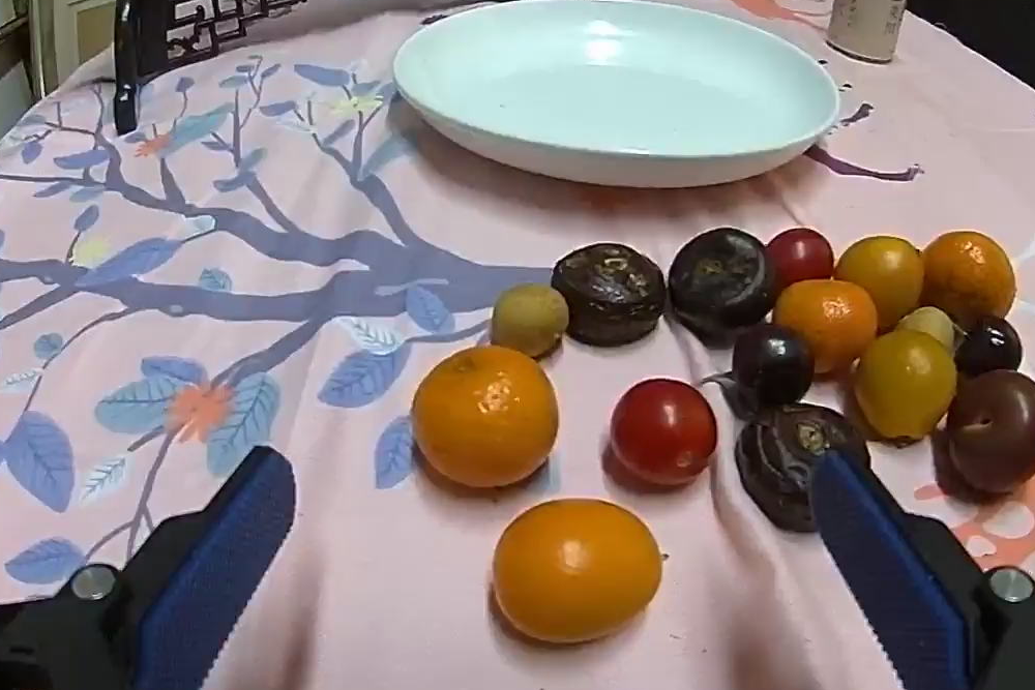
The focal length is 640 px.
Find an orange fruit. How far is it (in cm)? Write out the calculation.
Position in the image: (483, 413)
Opposite edges: (413, 435), (556, 400)
Span in the image = sqrt((556 - 413)^2 + (435 - 400)^2) = 147 px
Actual span: about 4.0 cm
Distance from the camera = focal length * actual span / span in the image = 640 * 4.0 / 147 = 17.4 cm
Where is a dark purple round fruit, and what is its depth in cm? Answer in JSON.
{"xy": [989, 347], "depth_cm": 19.2}
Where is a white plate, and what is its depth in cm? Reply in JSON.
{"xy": [581, 90], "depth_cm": 37.9}
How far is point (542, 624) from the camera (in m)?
0.128
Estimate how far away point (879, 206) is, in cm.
30.2
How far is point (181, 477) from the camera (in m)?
0.169
